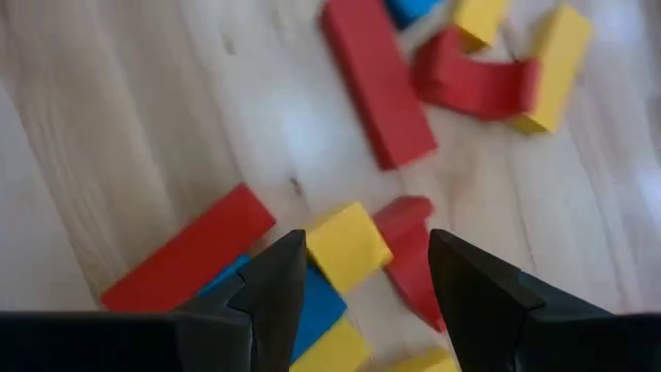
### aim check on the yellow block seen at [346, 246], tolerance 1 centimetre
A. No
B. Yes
A

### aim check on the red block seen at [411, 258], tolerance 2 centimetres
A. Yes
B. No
B

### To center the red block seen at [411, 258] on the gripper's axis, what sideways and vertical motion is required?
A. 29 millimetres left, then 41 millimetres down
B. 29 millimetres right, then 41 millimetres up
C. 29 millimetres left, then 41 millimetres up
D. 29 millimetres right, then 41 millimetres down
D

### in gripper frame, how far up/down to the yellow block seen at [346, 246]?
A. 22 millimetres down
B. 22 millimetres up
A

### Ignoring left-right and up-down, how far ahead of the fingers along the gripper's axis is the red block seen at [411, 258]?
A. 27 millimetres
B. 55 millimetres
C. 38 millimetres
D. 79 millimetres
B

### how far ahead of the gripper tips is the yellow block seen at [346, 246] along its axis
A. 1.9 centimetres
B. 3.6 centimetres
B

